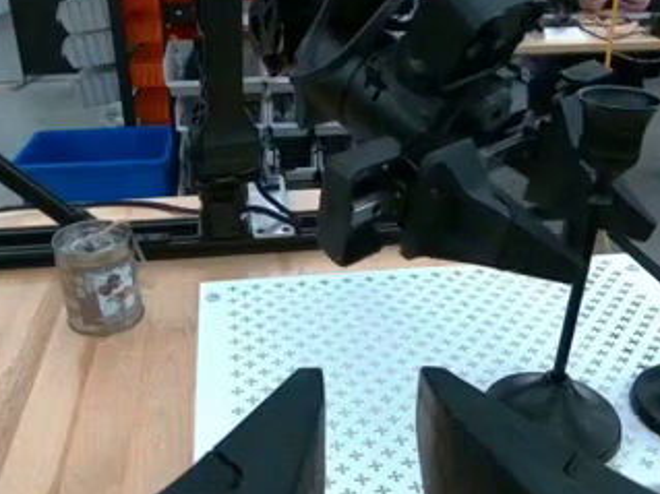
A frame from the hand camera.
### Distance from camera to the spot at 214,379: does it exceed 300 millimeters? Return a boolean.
True

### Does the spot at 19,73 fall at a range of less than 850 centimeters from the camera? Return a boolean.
True

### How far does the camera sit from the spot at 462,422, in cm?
8.2 centimeters

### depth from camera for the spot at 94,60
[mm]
2849 millimeters

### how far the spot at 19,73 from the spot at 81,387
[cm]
511.2 centimeters

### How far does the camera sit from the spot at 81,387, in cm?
57.7 centimeters

